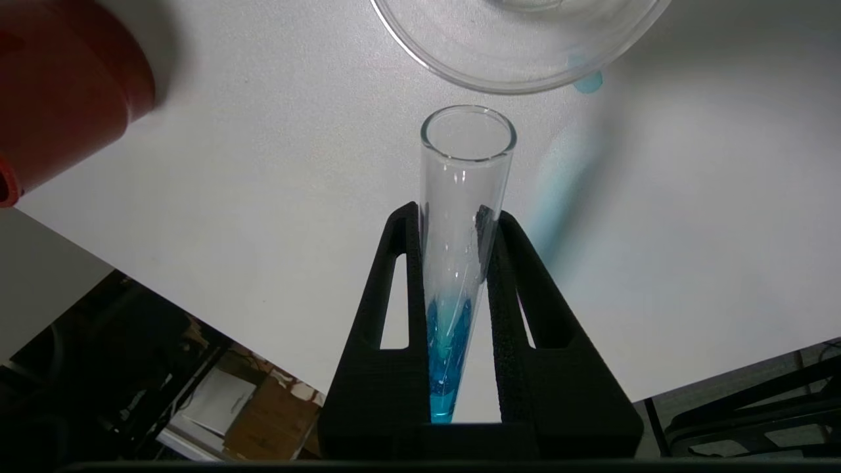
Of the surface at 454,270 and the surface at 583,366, the surface at 583,366 is higher.
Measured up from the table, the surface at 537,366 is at 13 centimetres.
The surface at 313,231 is 0 centimetres above the table.
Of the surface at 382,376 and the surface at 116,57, the surface at 116,57 is lower.
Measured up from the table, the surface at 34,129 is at 7 centimetres.
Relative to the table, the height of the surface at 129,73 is 2 centimetres.
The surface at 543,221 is 0 centimetres above the table.
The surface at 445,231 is 9 centimetres above the table.
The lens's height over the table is 17 centimetres.
